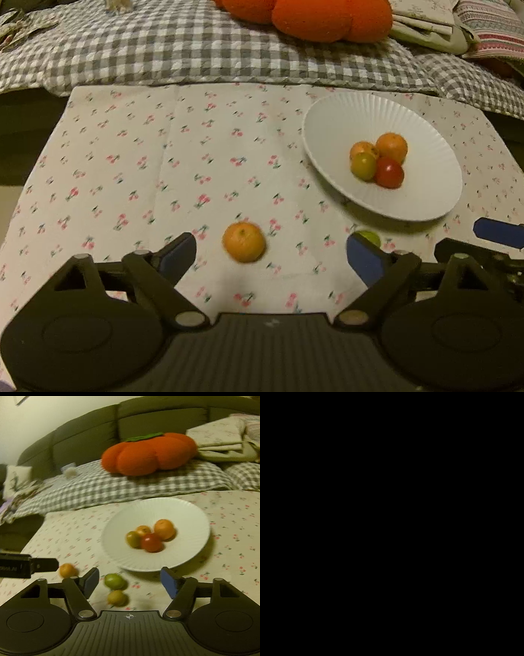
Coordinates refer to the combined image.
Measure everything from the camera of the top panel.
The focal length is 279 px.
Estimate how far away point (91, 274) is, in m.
0.07
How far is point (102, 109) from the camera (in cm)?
35.2
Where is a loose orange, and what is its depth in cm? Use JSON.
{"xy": [244, 242], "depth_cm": 22.7}
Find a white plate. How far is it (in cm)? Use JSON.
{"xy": [383, 204], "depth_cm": 26.6}
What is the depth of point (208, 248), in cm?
24.4
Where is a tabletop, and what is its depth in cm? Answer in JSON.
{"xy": [134, 159], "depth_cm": 29.8}
